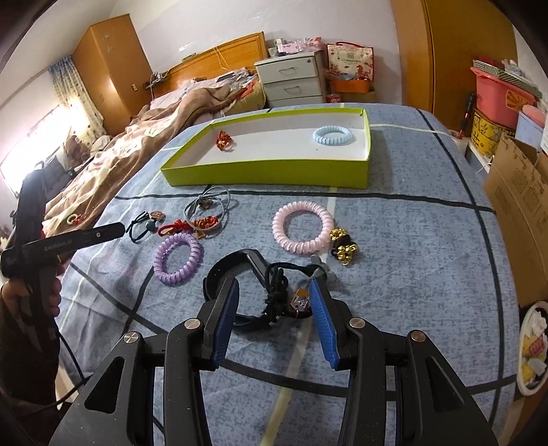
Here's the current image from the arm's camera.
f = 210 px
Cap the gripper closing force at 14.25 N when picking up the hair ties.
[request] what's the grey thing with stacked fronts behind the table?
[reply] a small drawer unit
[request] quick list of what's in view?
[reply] A tray, several coil-like hair ties, black bands, small trinkets, a striped cloth, drawers and some storage containers.
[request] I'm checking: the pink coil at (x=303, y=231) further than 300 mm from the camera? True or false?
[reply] False
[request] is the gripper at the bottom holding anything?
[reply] Its black jaws are right by a dark looped band, but it's not clear that they're gripping it.
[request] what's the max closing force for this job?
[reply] The closing force is capped at 14.25 N.
